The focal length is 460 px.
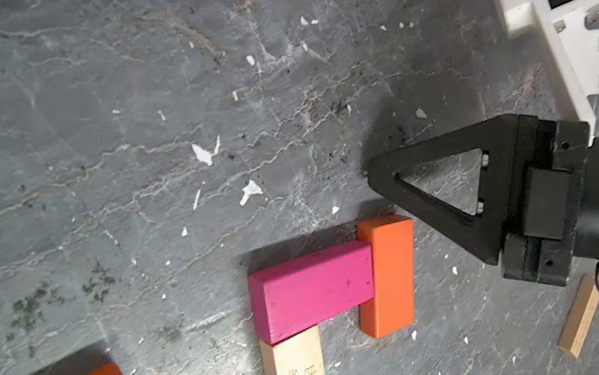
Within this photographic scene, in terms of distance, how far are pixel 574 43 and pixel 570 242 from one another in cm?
8.0

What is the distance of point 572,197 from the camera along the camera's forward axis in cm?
15.7

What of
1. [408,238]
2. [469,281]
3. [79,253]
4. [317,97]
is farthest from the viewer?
[469,281]

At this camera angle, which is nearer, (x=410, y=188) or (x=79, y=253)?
(x=79, y=253)

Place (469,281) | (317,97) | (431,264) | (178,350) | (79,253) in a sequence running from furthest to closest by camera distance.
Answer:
1. (469,281)
2. (431,264)
3. (317,97)
4. (178,350)
5. (79,253)

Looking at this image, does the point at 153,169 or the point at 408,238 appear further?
the point at 408,238

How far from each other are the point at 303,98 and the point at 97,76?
7.7 cm

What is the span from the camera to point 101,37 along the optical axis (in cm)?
18.0

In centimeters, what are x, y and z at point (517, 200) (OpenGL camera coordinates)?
(9.3, -0.4, -18.1)

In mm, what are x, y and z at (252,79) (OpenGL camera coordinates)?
(-16, 41, -206)

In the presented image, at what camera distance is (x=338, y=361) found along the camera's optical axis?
0.809ft

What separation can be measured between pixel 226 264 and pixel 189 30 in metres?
0.086

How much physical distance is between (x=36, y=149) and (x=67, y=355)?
2.59 inches

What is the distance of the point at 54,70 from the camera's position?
17.4 cm

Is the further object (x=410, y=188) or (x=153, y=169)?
(x=410, y=188)

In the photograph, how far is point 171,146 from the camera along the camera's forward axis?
0.193 meters

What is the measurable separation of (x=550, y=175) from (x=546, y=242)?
2.6 cm

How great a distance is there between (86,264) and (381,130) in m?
0.140

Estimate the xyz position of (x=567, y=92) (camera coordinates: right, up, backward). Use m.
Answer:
(0.104, 0.036, -0.162)

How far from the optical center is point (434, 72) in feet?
0.860

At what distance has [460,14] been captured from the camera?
0.268 m

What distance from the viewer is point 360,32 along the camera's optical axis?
23.2 cm

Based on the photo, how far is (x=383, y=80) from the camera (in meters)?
0.242
